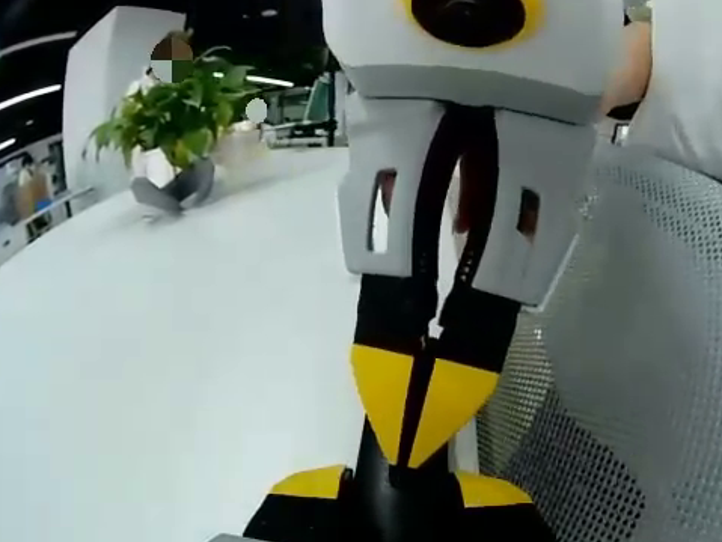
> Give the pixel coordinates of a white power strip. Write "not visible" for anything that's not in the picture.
not visible
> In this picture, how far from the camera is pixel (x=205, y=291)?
26 centimeters
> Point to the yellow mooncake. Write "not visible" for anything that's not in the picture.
not visible
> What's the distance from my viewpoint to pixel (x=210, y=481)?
11 centimeters
